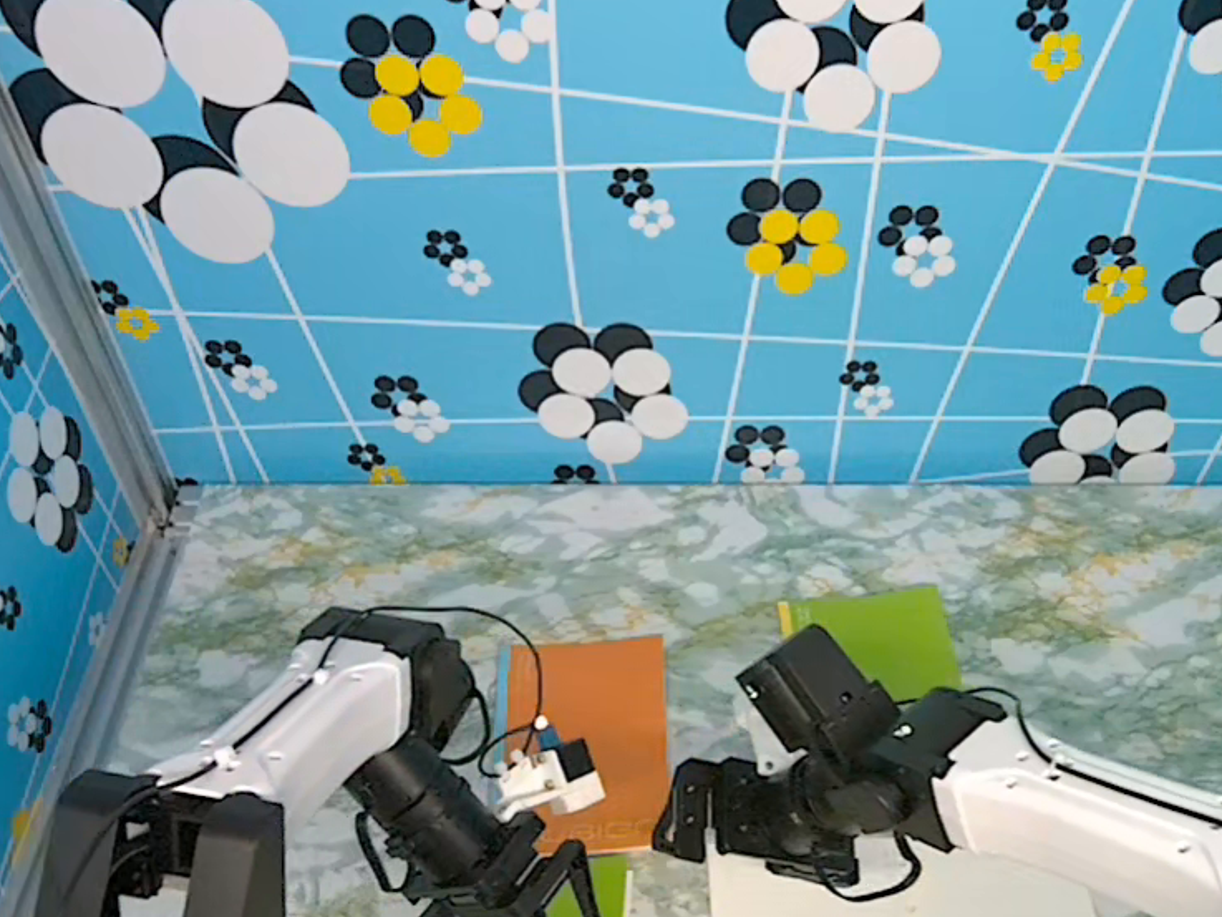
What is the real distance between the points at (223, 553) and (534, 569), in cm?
30.6
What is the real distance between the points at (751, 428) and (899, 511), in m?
0.169
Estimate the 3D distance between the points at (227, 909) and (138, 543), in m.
0.870
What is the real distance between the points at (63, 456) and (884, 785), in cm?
83.2
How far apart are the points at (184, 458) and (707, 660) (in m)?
0.581
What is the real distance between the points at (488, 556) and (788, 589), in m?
0.291
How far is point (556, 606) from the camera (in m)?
1.144
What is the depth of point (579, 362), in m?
1.147
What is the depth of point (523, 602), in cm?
115.2
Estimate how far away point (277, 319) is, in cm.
109.1
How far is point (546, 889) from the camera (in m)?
0.743
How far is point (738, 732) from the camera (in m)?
1.058
